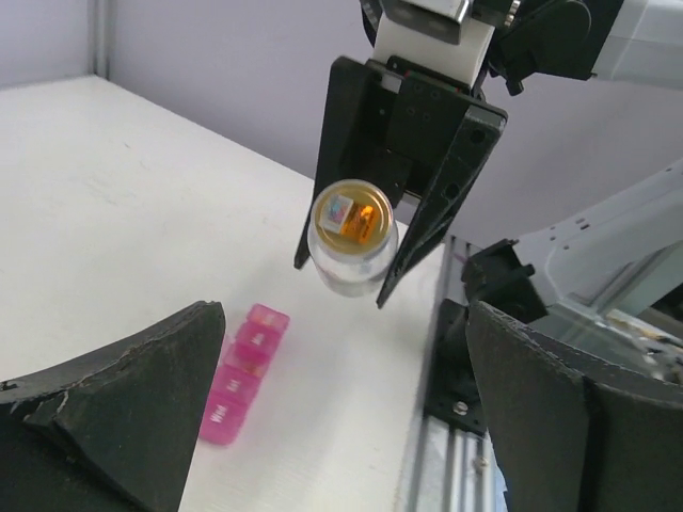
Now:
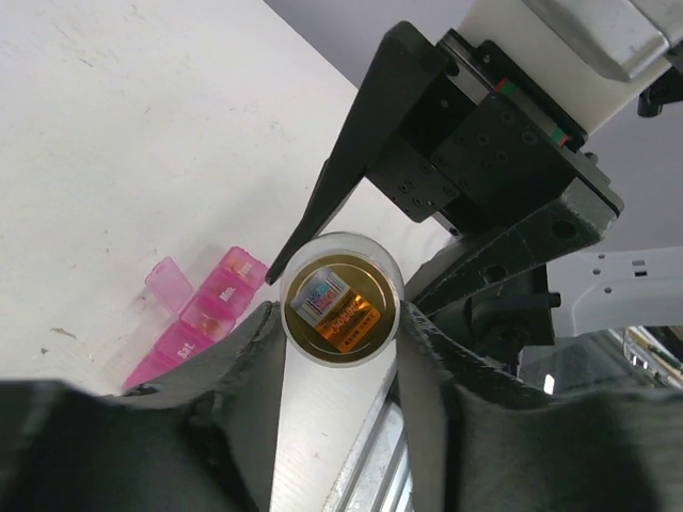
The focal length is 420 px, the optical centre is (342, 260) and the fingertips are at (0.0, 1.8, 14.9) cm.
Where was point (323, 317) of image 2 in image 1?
[342, 224]
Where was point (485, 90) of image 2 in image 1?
[399, 80]
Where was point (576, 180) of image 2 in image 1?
[471, 106]
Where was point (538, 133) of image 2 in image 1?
[438, 89]
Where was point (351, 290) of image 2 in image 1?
[355, 201]
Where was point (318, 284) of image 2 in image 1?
[333, 205]
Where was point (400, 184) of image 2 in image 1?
[375, 178]
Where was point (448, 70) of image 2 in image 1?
[375, 78]
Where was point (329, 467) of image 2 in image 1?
[387, 476]
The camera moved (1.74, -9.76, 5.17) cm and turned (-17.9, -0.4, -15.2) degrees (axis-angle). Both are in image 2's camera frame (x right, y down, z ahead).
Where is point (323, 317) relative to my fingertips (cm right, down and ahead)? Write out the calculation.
Same point in image 1: (342, 224)
Lens distortion: small
With the camera's turn undone = (342, 224) rotated by (17.9, 0.4, 15.2) degrees = (374, 87)
Shift in y = 87 − 317 = -230 px
Pixels from centre = 87 − 260 = -173 px
Depth = (focal length × move down − pixels from centre × move ahead) / shift = (420 × (-9.76) − (-173) × 5.17) / (-230) = (-4099.2 − (-894.41)) / (-230) = -3204.79 / (-230) = 13.9 cm
Right of the camera = (x − centre x) × depth / focal length = (323 − 342) × 13.9 / 420 = -0.6 cm
Down from the camera = (y − centre y) × depth / focal length = (317 − 260) × 13.9 / 420 = 1.9 cm
From the fingertips = (right, down, depth) − fingertips = (-0.6, 1.9, 13.9) − (0.0, 1.8, 14.9) = (-0.6, 0.1, -1.0) cm
Between the fingers? yes
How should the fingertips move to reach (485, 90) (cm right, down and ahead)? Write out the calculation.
Same point in image 1: (399, 80)
Lens distortion: small
With the camera's turn undone = (399, 80) rotated by (17.9, 0.4, 15.2) degrees = (489, -76)
Shift in y = -76 − 90 = -166 px
Pixels from centre = -76 − 260 = -336 px
Depth = (focal length × move down − pixels from centre × move ahead) / shift = (420 × (-9.76) − (-336) × 5.17) / (-166) = (-4099.2 − (-1737.12)) / (-166) = -2362.08 / (-166) = 14.2 cm
Right of the camera = (x − centre x) × depth / focal length = (485 − 342) × 14.2 / 420 = 4.8 cm
Down from the camera = (y − centre y) × depth / focal length = (90 − 260) × 14.2 / 420 = -5.7 cm
From the fingertips = (right, down, depth) − fingertips = (4.8, -5.7, 14.2) − (0.0, 1.8, 14.9) = (4.8, -7.5, -0.7) cm
Between the fingers? no
